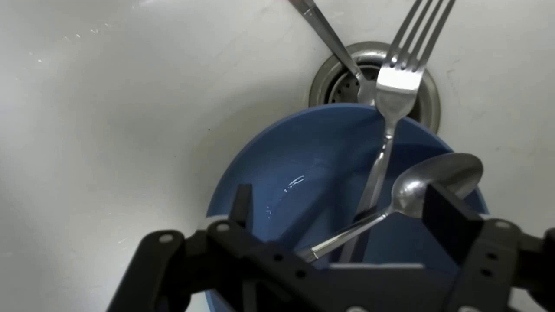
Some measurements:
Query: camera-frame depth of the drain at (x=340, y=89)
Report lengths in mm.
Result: 266 mm
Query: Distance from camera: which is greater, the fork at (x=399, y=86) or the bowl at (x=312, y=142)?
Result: the bowl
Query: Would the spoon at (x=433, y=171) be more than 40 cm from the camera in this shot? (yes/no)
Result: no
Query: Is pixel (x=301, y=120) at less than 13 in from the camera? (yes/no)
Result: yes
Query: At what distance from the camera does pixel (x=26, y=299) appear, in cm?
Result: 21.7 cm
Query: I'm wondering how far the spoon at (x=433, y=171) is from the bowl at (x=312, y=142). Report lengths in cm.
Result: 7.7 cm
